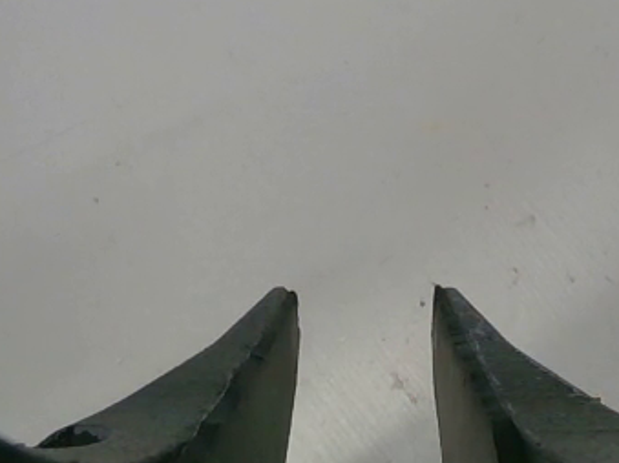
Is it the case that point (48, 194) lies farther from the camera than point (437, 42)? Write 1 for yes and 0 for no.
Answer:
0
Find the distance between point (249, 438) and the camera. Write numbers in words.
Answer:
three inches
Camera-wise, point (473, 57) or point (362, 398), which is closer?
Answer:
point (362, 398)
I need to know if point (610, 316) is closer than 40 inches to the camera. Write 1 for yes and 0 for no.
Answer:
1
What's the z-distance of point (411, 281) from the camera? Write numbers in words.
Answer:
eighteen inches
